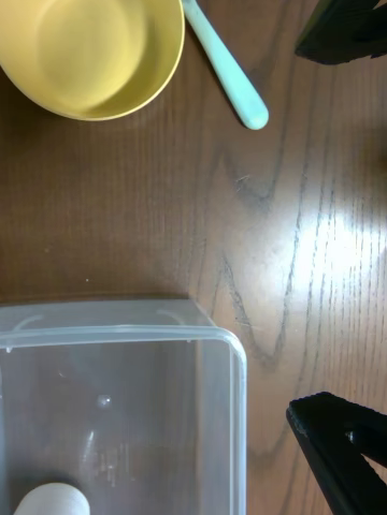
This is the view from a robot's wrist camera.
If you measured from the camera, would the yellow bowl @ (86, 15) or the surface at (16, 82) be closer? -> surface at (16, 82)
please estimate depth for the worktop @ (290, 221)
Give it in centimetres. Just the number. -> 29.2
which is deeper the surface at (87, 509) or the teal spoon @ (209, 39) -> surface at (87, 509)
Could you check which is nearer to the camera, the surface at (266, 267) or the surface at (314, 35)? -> surface at (314, 35)
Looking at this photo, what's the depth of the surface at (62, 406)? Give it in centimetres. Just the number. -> 29.2
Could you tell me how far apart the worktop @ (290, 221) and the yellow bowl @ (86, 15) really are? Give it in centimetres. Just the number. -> 22.1
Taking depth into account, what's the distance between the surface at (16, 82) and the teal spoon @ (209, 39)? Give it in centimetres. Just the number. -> 14.2
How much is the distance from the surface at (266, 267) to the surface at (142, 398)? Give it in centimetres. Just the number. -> 15.2
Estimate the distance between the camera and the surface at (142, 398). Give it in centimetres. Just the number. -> 30.1
